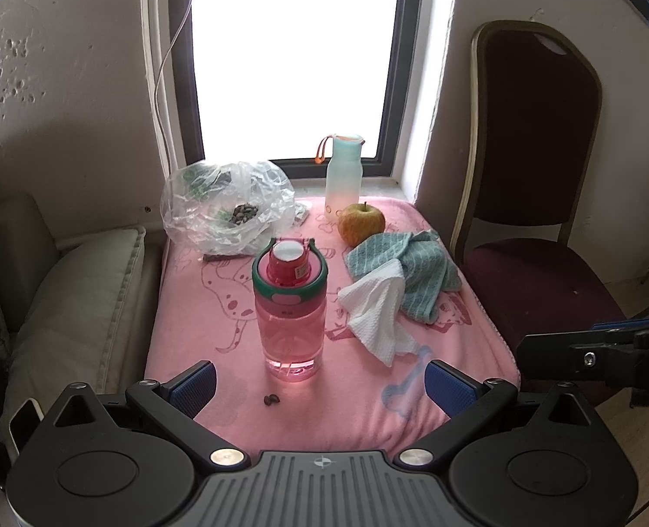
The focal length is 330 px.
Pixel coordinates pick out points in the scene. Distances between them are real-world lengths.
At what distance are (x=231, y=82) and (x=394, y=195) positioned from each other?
0.454 m

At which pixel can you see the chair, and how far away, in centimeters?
(537, 163), 55.9 centimeters

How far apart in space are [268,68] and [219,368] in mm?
600

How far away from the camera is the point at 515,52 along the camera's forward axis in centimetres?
43.5

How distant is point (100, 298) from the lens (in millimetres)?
406

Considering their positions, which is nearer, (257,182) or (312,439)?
(312,439)

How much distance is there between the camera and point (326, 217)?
24.04 inches

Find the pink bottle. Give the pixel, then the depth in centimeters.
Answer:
(288, 311), 27.5 centimeters

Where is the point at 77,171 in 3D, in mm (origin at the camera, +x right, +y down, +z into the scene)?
(-501, -196, 496)

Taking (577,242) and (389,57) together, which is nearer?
(389,57)

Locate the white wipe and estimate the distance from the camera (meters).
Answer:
[379,317], 0.389 meters

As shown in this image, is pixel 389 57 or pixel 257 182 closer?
pixel 257 182

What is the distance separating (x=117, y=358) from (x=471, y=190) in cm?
66.6

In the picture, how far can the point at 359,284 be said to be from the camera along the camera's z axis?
1.440 feet

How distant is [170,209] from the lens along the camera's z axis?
1.451ft

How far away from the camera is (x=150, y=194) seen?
56.9cm

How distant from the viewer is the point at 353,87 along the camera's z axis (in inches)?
25.81

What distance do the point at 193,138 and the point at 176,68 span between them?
0.173 metres

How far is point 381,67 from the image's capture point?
0.625m

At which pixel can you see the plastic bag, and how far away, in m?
(229, 206), 0.478 m

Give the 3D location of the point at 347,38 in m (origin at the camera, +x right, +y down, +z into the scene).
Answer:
(0.049, -0.488, 0.574)
